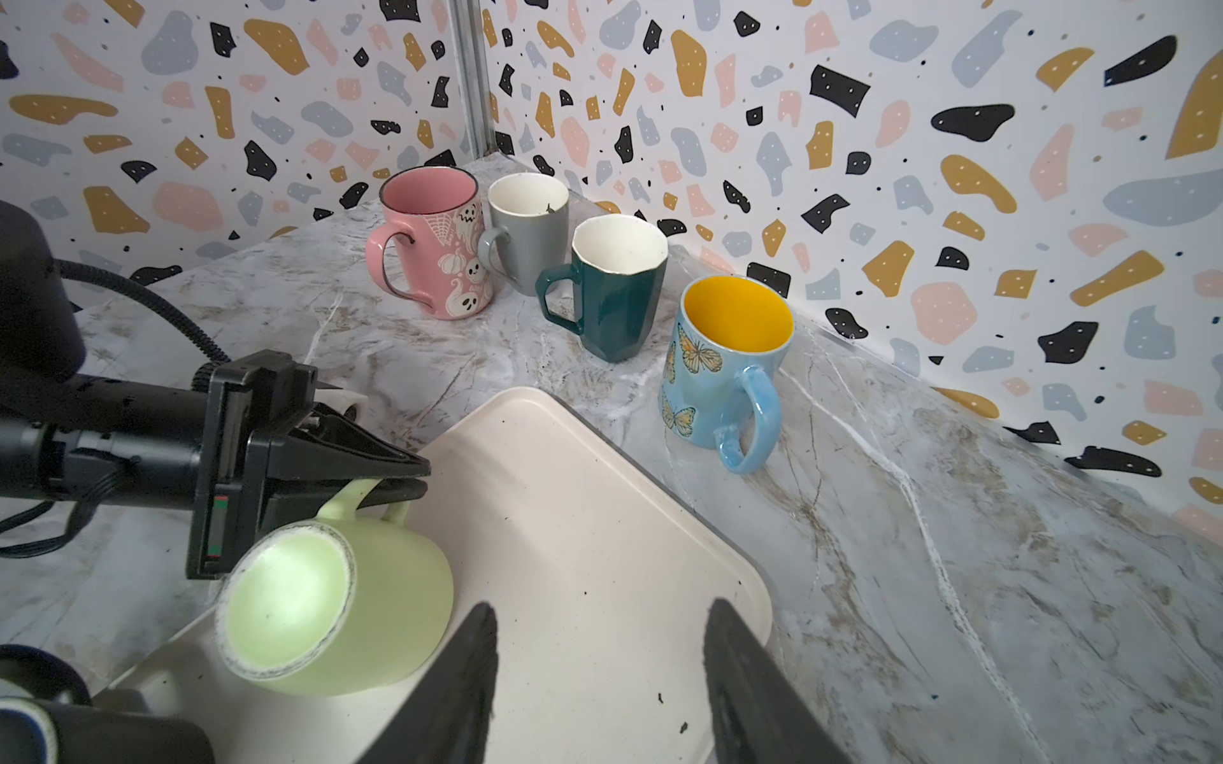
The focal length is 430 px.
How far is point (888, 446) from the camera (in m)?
0.39
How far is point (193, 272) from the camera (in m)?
0.48
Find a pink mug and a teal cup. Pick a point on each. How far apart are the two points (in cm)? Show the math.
Pink mug: pixel (430, 197), depth ≈ 41.8 cm
Teal cup: pixel (609, 332), depth ≈ 39.1 cm
Offset across the image ≈ 21.4 cm
Depth offset = 41.8 - 39.1 = 2.7 cm
Distance = sqrt(offset across the image^2 + depth offset^2) = sqrt(21.4^2 + 2.7^2) = 21.6 cm
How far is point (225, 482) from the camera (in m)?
0.20
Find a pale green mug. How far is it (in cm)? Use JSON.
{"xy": [337, 595], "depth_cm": 19.7}
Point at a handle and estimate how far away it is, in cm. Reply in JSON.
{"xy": [753, 380], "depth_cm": 29.0}
